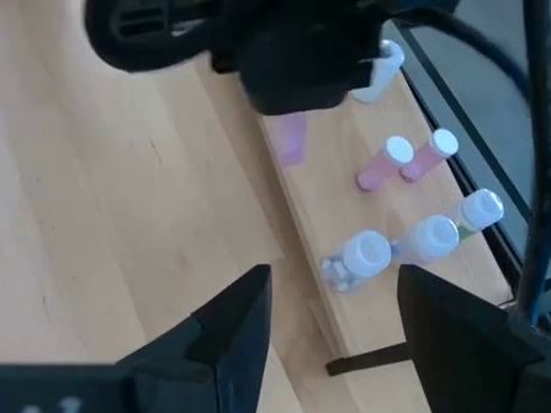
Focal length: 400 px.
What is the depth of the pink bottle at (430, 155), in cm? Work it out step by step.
Physical size ≈ 6.4 cm
Endpoints: (406, 180), (452, 134)
Apparent size = √((452 − 406)² + (180 − 134)²) = 65 px
Depth = focal length × physical size / apparent size = 400 × 6.4 / 65 = 39.4 cm
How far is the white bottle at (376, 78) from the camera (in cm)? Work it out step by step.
Physical size ≈ 6.6 cm
Endpoints: (362, 102), (397, 43)
Apparent size = √((397 − 362)² + (102 − 43)²) = 69 px
Depth = focal length × physical size / apparent size = 400 × 6.6 / 69 = 38.3 cm
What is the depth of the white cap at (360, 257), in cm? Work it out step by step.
Physical size ≈ 3.6 cm
Endpoints: (346, 267), (387, 240)
Apparent size = √((387 − 346)² + (267 − 240)²) = 49 px
Depth = focal length × physical size / apparent size = 400 × 3.6 / 49 = 29.4 cm
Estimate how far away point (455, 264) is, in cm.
38.9
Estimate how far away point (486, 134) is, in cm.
193.5
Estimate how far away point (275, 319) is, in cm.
35.9
